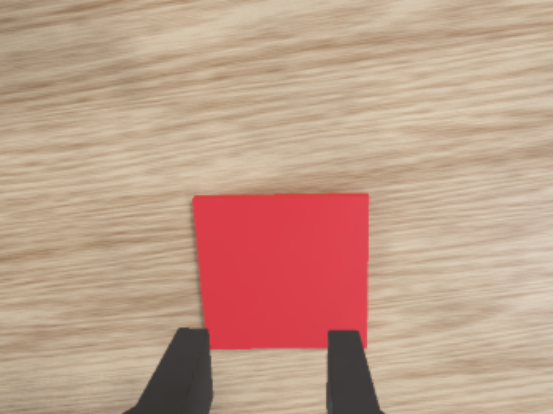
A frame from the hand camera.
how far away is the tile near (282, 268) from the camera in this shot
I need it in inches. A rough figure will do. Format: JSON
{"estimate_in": 9}
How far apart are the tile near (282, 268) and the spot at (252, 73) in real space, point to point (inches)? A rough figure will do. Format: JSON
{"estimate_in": 3}
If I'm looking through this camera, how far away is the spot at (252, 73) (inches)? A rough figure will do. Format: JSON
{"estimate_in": 8}
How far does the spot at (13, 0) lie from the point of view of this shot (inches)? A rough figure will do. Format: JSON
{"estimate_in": 8}
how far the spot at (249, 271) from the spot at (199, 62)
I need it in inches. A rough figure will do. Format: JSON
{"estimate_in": 4}
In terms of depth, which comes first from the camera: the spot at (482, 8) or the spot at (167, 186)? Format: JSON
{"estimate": "spot at (482, 8)"}
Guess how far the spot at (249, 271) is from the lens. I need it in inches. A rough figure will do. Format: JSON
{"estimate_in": 9}
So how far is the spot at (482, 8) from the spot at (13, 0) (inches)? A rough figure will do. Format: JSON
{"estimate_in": 7}
